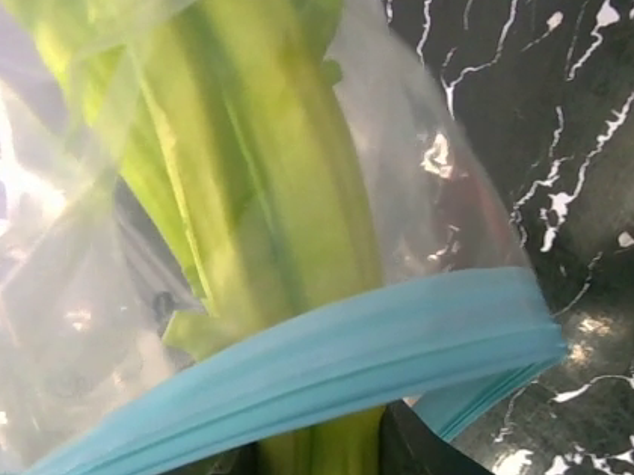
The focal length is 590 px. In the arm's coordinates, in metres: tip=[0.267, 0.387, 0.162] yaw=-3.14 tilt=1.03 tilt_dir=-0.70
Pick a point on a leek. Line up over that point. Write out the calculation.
Leek: pixel (210, 103)
Spot straight below the gripper: (609, 303)
Gap right in the picture ≈ -0.008 m
Gap up in the picture ≈ 0.069 m
Picture right, in the arm's axes = (cos(yaw), sin(yaw)) = (cos(-3.14), sin(-3.14)) = (-1.000, -0.002)
Picture up, in the arm's axes = (-sin(yaw), cos(yaw)) = (0.002, -1.000)
Move = gap right × picture right + gap up × picture up = -0.008 × (-1.000, -0.002) + 0.069 × (0.002, -1.000) = (0.008, -0.069) m
Goal = tip + move = (0.267, 0.387) + (0.008, -0.069) = (0.275, 0.318) m
Length of the move = √(0.008² + (-0.069)²) = 0.069 m
Lined up before moving (within 0.02 m)? 0.069 ≥ 0.02, so no
